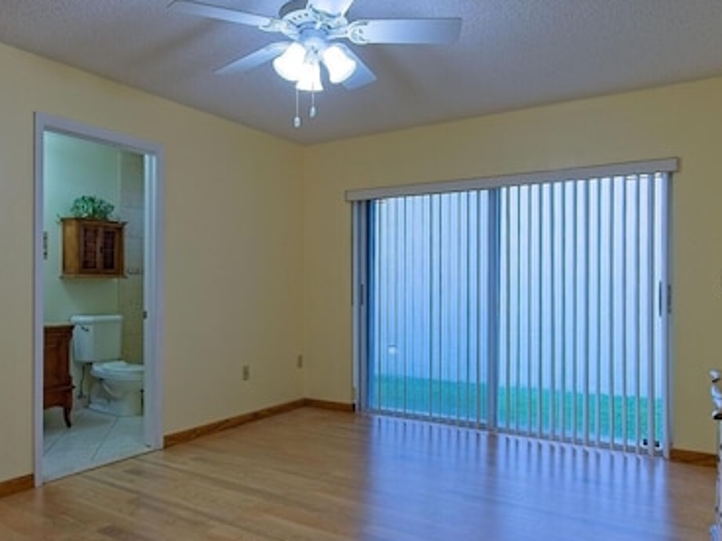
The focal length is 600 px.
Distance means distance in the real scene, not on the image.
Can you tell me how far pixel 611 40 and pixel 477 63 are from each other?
2.28ft

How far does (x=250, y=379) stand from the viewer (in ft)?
16.2

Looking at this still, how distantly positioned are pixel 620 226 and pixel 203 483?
3.18m

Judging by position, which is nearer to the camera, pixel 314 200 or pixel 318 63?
pixel 318 63

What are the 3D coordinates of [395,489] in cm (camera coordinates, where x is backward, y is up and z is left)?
(-334, -122, -18)

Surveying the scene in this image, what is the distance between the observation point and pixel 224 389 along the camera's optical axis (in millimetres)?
4657

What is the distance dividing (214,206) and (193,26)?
1822 mm

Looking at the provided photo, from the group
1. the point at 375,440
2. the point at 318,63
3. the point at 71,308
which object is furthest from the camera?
the point at 71,308

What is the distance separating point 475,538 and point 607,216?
8.15 feet

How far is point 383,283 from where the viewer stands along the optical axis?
5.22 meters

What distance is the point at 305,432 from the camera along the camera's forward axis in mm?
4580

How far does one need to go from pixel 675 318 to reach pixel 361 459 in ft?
7.31

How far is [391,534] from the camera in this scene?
8.97 feet

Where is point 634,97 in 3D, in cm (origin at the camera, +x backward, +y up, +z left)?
(-414, 115, -181)

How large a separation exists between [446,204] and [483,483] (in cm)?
227

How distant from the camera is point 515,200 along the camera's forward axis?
459 centimetres

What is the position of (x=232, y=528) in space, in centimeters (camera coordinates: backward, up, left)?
(-276, -122, 61)

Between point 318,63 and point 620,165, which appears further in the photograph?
point 620,165

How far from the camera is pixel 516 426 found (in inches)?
180

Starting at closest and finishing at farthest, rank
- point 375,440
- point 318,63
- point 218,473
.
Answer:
1. point 318,63
2. point 218,473
3. point 375,440

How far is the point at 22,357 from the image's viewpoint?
10.6 feet

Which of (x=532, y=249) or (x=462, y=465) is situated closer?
(x=462, y=465)

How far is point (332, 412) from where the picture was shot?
527 centimetres
